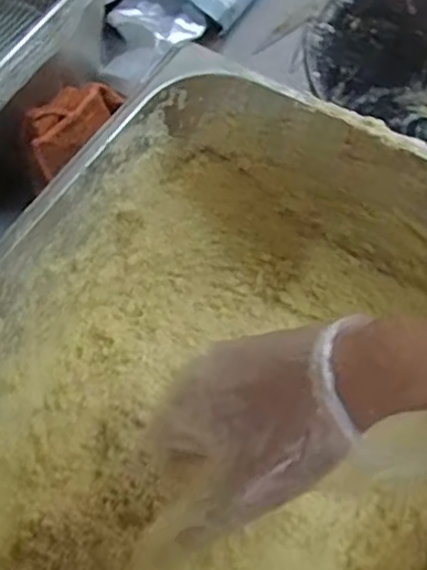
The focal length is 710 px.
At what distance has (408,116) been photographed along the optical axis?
2.147ft

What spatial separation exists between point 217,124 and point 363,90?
211mm

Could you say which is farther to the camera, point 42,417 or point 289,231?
point 289,231

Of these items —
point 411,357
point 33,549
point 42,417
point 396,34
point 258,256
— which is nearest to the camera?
point 411,357

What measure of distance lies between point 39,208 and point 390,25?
1.251 feet

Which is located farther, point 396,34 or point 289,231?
point 396,34

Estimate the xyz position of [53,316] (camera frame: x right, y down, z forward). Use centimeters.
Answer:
(-11.2, 2.2, 49.4)

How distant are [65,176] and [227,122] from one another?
140mm

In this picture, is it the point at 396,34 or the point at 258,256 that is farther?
the point at 396,34

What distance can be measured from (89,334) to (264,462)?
8.50 inches

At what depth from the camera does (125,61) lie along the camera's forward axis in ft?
2.099

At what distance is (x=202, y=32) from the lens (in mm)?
665

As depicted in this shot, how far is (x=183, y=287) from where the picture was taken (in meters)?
0.543

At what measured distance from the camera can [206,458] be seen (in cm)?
34.2

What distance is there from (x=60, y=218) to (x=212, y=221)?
0.475ft

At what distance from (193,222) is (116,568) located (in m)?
0.244

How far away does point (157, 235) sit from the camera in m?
0.538

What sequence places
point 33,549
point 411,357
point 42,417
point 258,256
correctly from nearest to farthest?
point 411,357 → point 33,549 → point 42,417 → point 258,256

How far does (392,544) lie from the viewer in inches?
18.12

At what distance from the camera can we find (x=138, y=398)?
1.534 ft

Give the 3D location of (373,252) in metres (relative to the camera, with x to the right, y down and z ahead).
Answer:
(0.120, -0.026, 0.548)

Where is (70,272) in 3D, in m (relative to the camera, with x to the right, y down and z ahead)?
(-0.098, -0.009, 0.481)

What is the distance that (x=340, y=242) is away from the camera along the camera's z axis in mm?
555
